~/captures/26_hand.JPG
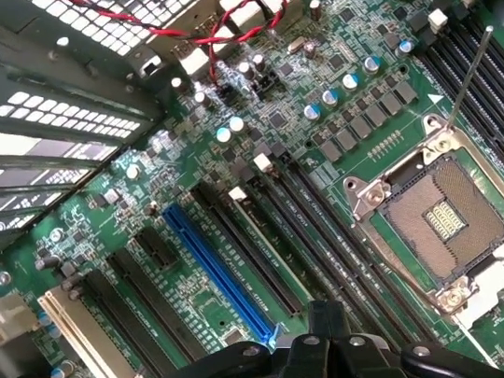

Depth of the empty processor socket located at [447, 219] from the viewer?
203 millimetres

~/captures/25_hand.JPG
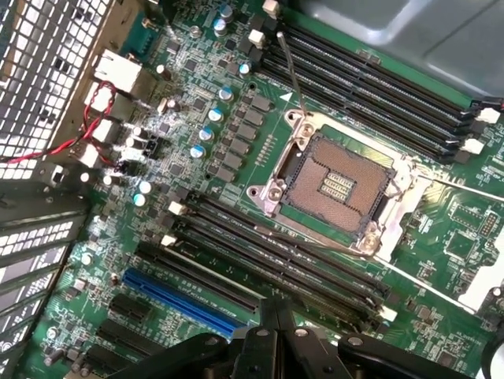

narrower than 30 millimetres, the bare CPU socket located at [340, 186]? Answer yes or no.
no

